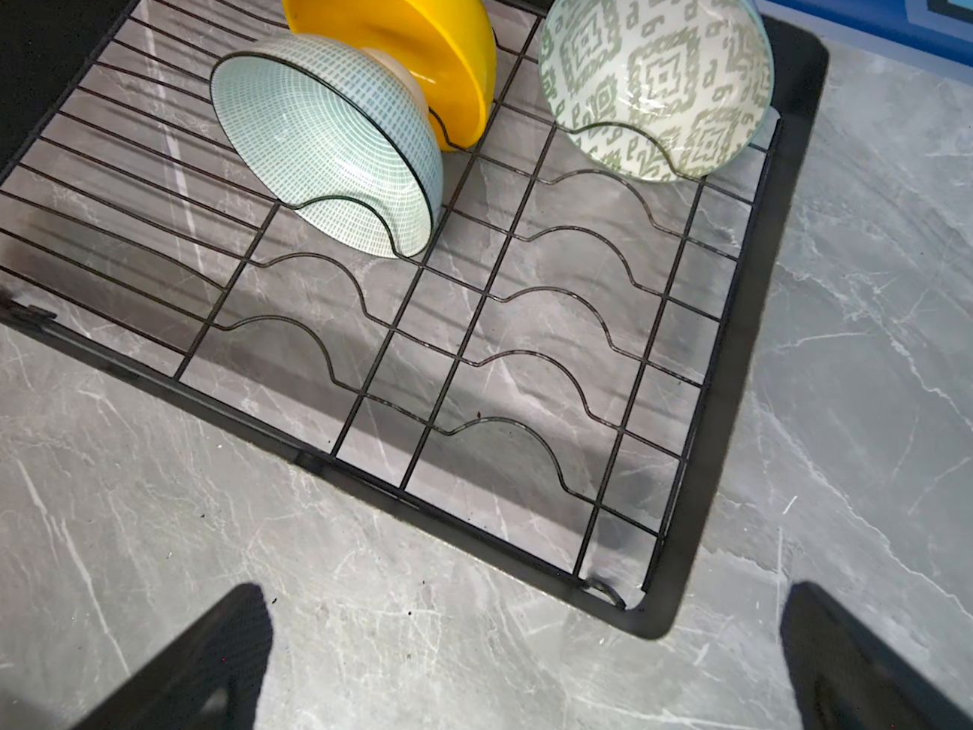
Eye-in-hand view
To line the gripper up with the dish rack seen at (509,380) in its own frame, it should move 11 mm to the left and 67 mm down.
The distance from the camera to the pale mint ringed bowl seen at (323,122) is 273 mm.
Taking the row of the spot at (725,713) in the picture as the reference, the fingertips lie above it.
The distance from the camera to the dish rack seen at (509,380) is 281 mm.
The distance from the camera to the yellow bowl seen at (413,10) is 218 mm.
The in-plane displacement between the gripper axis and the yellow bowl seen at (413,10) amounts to 49 mm to the left and 101 mm up.
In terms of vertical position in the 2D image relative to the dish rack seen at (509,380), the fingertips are further down.
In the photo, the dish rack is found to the left of the gripper.
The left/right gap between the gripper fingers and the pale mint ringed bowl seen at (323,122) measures 110 mm to the left.
